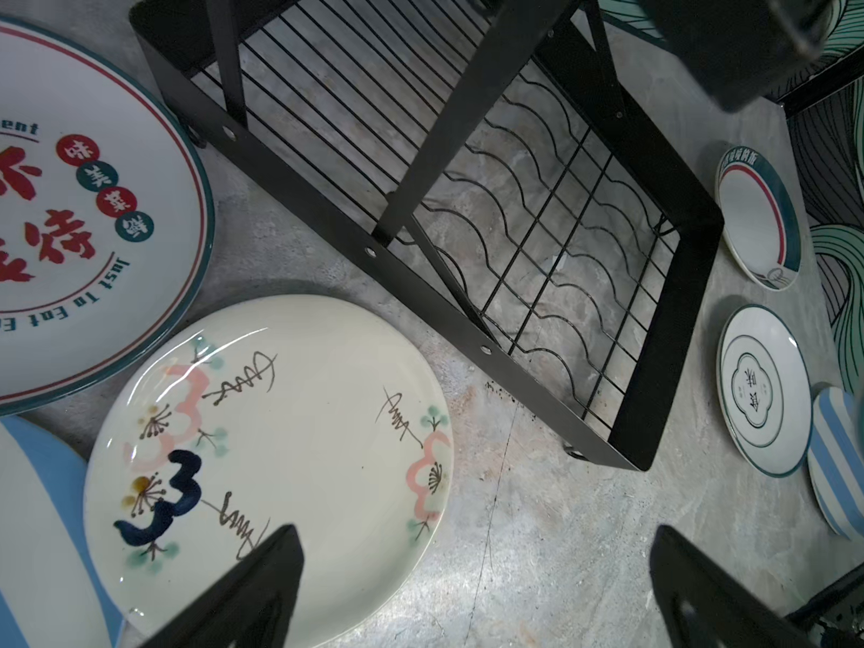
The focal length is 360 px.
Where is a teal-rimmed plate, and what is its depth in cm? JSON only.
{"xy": [758, 216], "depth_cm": 54.3}
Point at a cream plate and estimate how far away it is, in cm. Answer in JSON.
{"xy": [278, 449], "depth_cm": 23.5}
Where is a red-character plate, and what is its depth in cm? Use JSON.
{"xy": [48, 224], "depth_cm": 20.2}
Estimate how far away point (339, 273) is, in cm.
27.2
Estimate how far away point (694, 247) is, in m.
0.40
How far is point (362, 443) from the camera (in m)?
0.26
